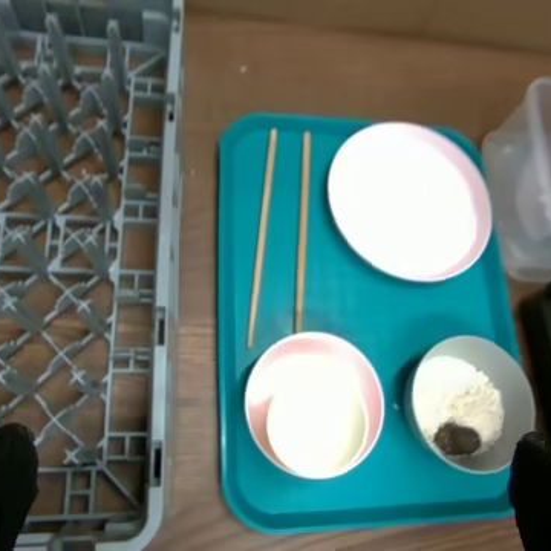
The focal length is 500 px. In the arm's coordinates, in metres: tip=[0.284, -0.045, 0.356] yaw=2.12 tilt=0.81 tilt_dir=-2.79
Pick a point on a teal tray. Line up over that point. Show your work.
Teal tray: at (394, 316)
Spot straight below the gripper: (191, 448)
Error right in the picture ≈ 0.195 m
Error up in the picture ≈ 0.129 m
Picture right, in the arm's axes = (cos(yaw), sin(yaw)) = (cos(2.12), sin(2.12)) = (-0.522, 0.853)
Picture up, in the arm's axes = (-sin(yaw), cos(yaw)) = (-0.853, -0.522)
Move = error right × picture right + error up × picture up = 0.195 × (-0.522, 0.853) + 0.129 × (-0.853, -0.522) = (-0.212, 0.099) m
New position = tip + move = (0.284, -0.045) + (-0.212, 0.099) = (0.072, 0.054) m
Distance to move = √((-0.212)² + 0.099²) = 0.234 m
Lined up before the move (within 0.02 m)? 0.234 ≥ 0.02, so no
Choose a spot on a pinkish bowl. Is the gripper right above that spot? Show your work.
Pinkish bowl: at (271, 377)
Spot straight below the gripper: (191, 448)
Error right in the picture ≈ 0.065 m
Error up in the picture ≈ 0.060 m
Picture right, in the arm's axes = (cos(yaw), sin(yaw)) = (cos(2.12), sin(2.12)) = (-0.522, 0.853)
Picture up, in the arm's axes = (-sin(yaw), cos(yaw)) = (-0.853, -0.522)
Move = error right × picture right + error up × picture up = 0.065 × (-0.522, 0.853) + 0.060 × (-0.853, -0.522) = (-0.085, 0.024) m
New position = tip + move = (0.284, -0.045) + (-0.085, 0.024) = (0.199, -0.021) m
Distance to move = √((-0.085)² + 0.024²) = 0.088 m
Lined up (within 0.02 m)? 0.088 ≥ 0.02, so no
